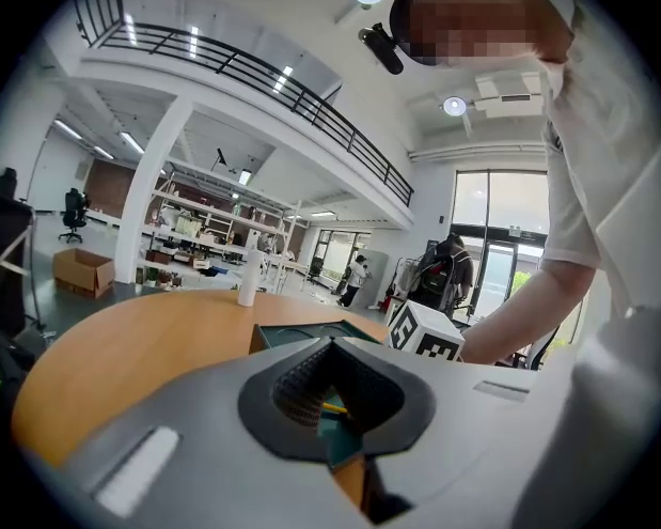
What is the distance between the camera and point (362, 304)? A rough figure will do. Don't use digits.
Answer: sixteen feet
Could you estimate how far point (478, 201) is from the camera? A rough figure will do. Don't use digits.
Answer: ten feet
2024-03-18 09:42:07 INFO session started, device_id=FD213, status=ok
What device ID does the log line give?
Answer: The device ID in the log line is FD213.
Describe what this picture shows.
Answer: A wide-angle view from a gripper shows a round wooden table in a bright, high-ceilinged workspace, with a person in a white shirt close by on the right and other people in the background.
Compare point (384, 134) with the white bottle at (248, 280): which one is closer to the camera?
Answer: the white bottle at (248, 280)
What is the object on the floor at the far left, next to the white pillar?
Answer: It is an open brown cardboard box.
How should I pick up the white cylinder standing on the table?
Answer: Grip it gently around the middle of its sides and lift it straight up, keeping it upright so it doesn't tip over.
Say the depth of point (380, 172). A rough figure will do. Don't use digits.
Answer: twelve feet
